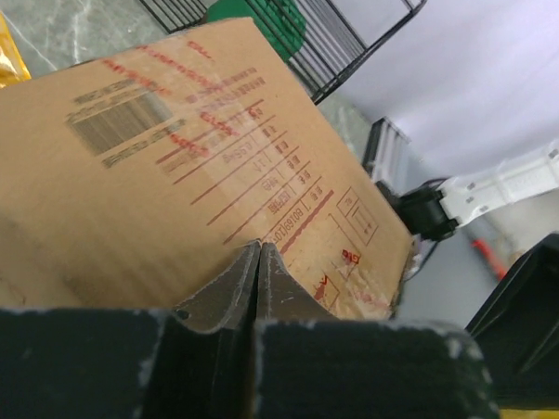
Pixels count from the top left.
The spot at pixel (545, 294) is how far from the camera? Measure in cm. Digits only.
14.8
From the camera, how far is the spot at pixel (405, 314)? Measure in cm. Digits only.
62.6
what depth is the spot at pixel (448, 222) at
Measure in cm. Digits only.
53.9
Which is closest to the camera between the spot at pixel (116, 282) and the spot at pixel (335, 186)?
spot at pixel (116, 282)
How far is the spot at pixel (234, 105) from where the picture was taken? Measure in cm. Digits only.
18.3
Give me the range from the camera to the spot at pixel (5, 50). Measure in cm. Digits only.
34.0
Can you estimate how far the spot at pixel (116, 282) is from the spot at pixel (335, 186)? Measure in cm. Digits only.
13.3
